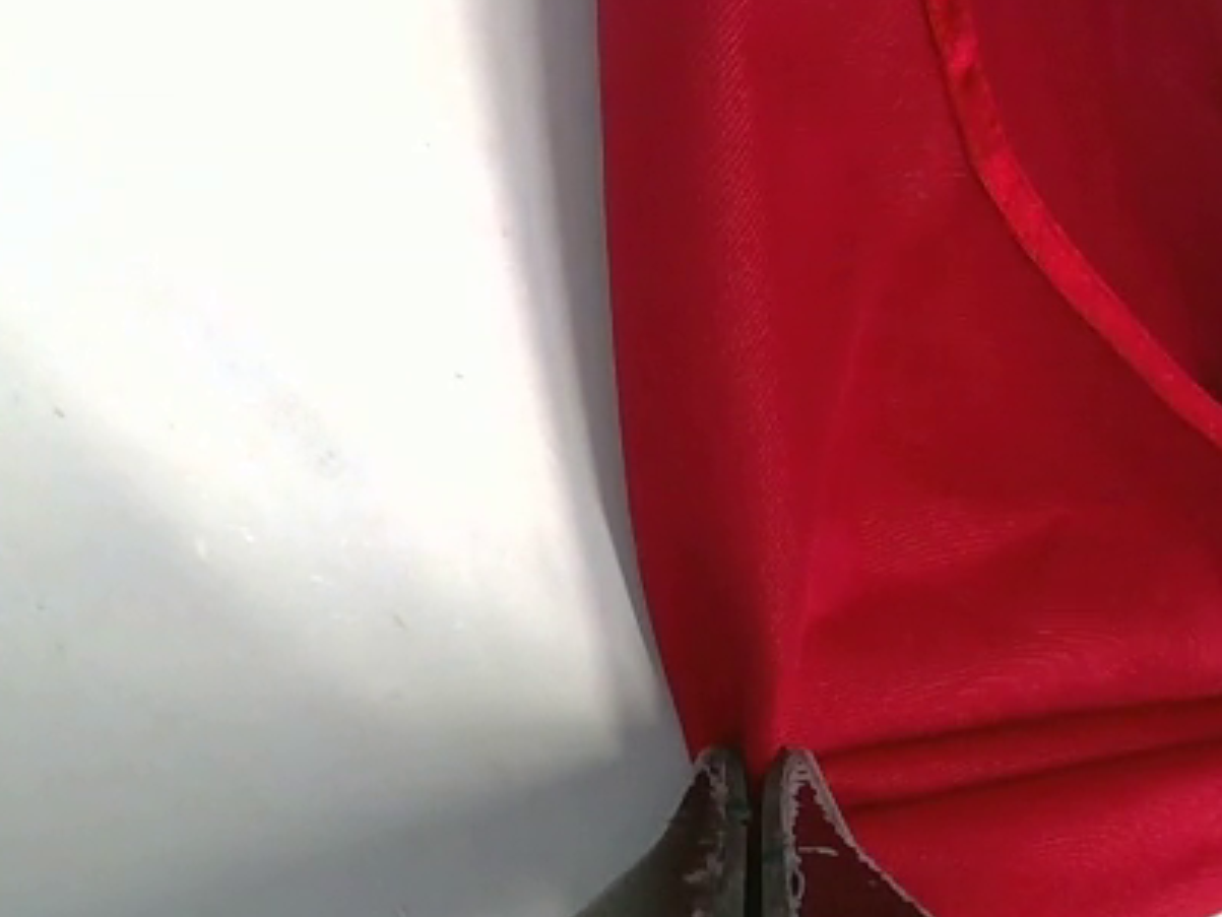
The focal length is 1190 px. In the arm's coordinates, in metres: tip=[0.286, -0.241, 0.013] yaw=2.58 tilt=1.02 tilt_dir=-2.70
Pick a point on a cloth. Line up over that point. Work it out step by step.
Cloth: pixel (1046, 223)
Going straight down, the gripper lands at: (715, 769)
Offset right in the image ≈ 0.061 m
Offset up in the image ≈ 0.079 m
Image right, in the arm's axes = (cos(yaw), sin(yaw)) = (cos(2.58), sin(2.58)) = (-0.846, 0.533)
Image up, in the arm's axes = (-sin(yaw), cos(yaw)) = (-0.533, -0.846)
Move = offset right · image right + offset up · image up = 0.061 · (-0.846, 0.533) + 0.079 · (-0.533, -0.846) = (-0.094, -0.034) m
Goal = tip + move = (0.286, -0.241) + (-0.094, -0.034) = (0.192, -0.275) m
Length of the move = √((-0.094)² + (-0.034)²) = 0.100 m
Lined up before moving (within 0.02 m)? 0.100 ≥ 0.02, so no
